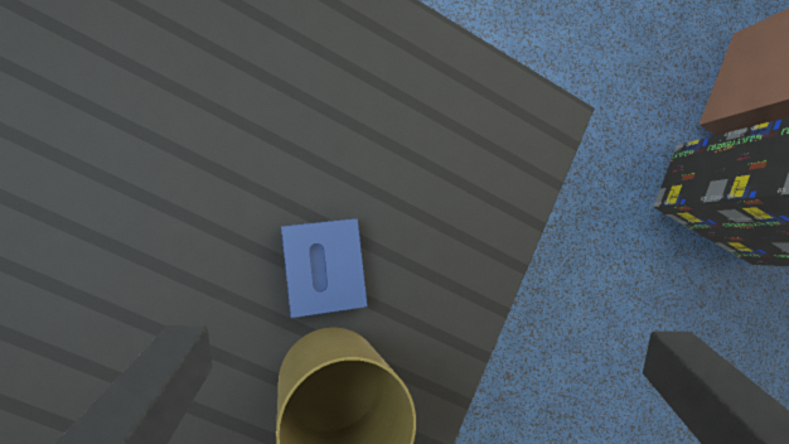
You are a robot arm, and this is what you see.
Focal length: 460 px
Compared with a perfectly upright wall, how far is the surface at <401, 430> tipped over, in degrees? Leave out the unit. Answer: 0
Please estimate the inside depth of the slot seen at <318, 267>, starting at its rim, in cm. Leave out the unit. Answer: 0.6
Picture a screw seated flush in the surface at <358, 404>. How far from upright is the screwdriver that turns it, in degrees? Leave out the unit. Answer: 0
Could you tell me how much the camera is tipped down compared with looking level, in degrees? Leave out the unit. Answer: 76
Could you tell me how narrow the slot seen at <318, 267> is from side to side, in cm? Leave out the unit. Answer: 1.3
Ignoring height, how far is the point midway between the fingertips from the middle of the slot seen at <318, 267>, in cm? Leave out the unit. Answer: 0.7
